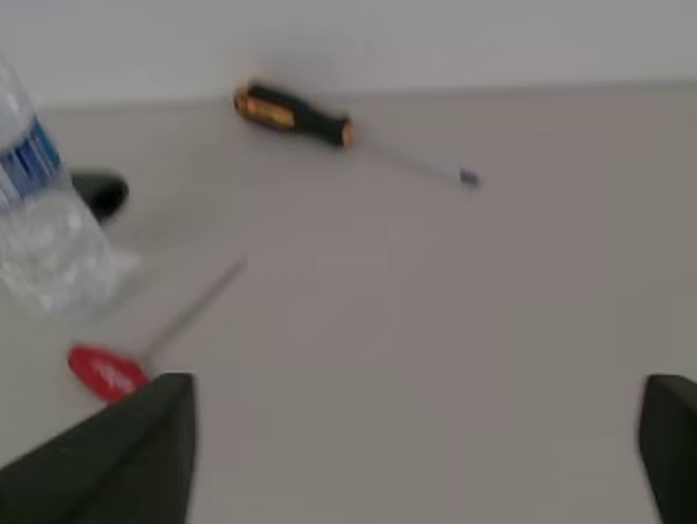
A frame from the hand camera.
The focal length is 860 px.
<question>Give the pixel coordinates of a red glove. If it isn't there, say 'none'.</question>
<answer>none</answer>
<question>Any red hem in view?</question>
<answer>nope</answer>
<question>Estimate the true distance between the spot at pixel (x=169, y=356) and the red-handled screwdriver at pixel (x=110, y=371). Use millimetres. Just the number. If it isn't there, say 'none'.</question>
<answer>43</answer>
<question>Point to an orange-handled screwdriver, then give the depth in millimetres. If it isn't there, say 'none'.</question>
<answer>(x=307, y=123), 613mm</answer>
